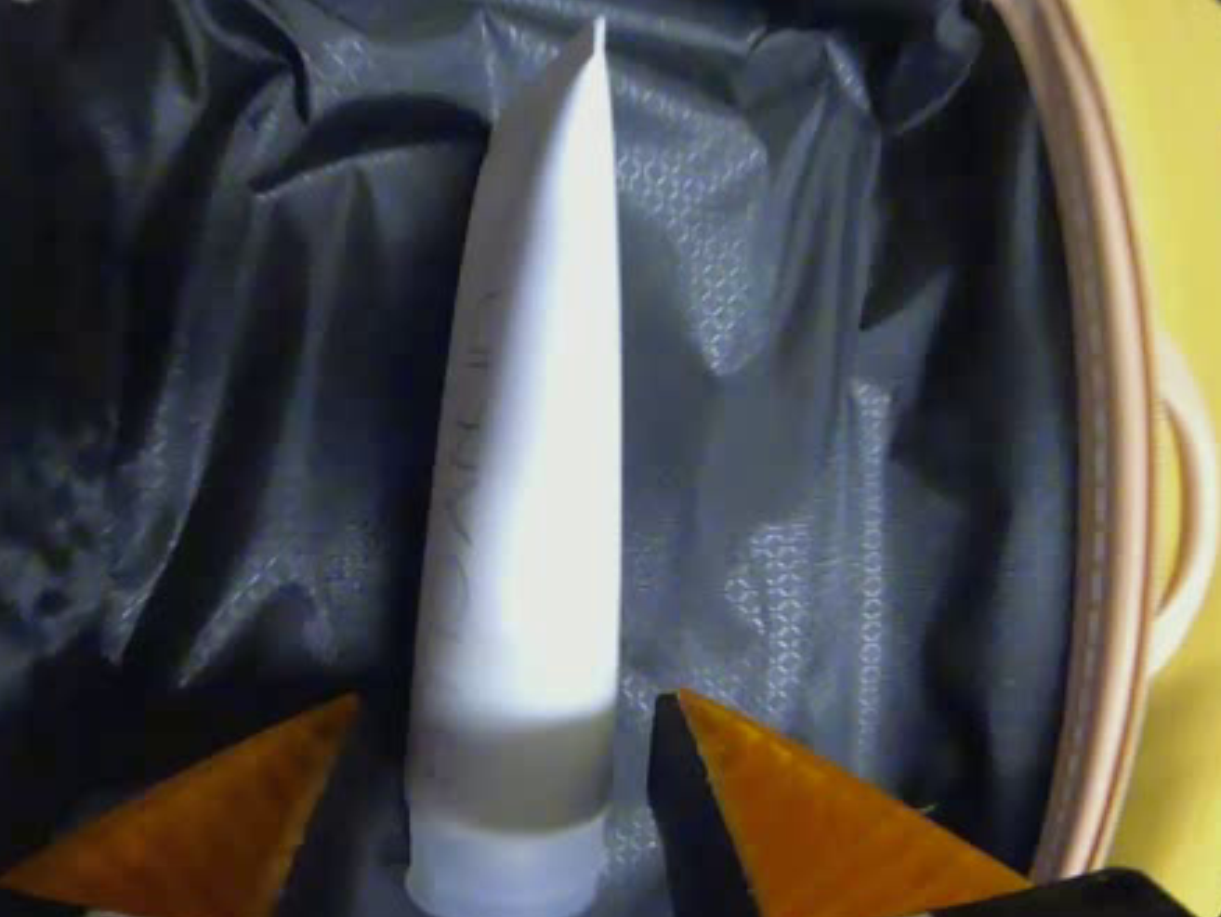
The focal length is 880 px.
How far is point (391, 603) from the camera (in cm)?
15.5
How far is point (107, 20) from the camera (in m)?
0.136
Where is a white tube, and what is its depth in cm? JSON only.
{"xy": [514, 689], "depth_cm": 12.1}
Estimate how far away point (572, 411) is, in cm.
13.2
